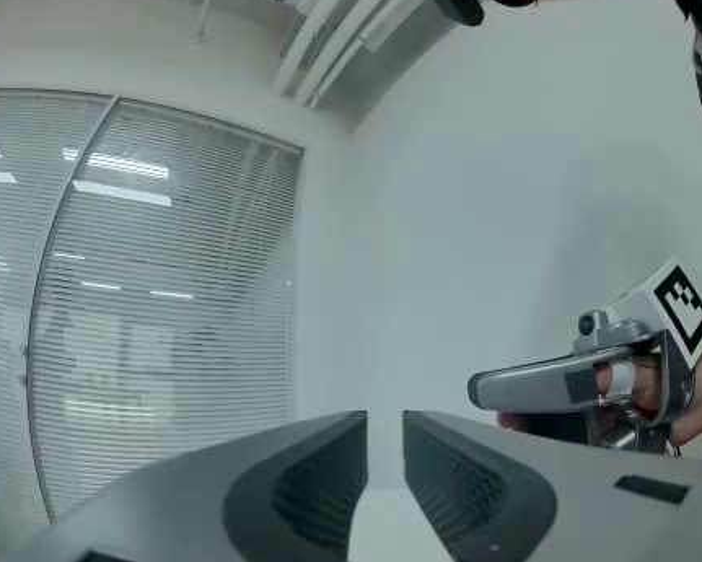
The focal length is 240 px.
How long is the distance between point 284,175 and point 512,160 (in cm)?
115.7

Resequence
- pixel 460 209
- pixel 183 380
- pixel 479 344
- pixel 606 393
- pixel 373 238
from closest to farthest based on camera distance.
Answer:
pixel 606 393, pixel 479 344, pixel 460 209, pixel 183 380, pixel 373 238

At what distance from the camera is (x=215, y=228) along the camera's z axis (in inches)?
43.11

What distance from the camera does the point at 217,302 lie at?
1023 millimetres

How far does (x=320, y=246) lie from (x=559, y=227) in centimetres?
108.2

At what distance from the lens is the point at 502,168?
628 mm

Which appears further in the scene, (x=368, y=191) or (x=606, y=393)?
(x=368, y=191)

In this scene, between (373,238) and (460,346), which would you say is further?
(373,238)

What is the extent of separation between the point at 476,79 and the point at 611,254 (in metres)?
0.88

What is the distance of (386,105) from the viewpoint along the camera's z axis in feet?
4.32

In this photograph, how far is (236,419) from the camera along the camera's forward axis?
3.023 ft

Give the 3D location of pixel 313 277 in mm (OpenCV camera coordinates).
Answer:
(-189, -17, 1249)

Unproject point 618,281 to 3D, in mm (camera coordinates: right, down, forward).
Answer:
(546, -5, 329)

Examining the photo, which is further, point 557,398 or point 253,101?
point 253,101

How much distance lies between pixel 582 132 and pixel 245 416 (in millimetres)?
1507

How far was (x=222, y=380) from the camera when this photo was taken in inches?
37.18

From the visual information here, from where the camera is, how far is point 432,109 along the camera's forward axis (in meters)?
0.96

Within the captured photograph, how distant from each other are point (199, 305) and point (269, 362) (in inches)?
15.07

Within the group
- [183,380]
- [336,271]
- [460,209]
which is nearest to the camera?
[460,209]

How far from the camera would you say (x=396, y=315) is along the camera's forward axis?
3.064 feet

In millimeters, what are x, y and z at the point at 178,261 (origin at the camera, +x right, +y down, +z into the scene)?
(-744, -86, 983)

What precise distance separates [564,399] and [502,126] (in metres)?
0.88

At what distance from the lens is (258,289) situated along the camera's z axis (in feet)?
3.68
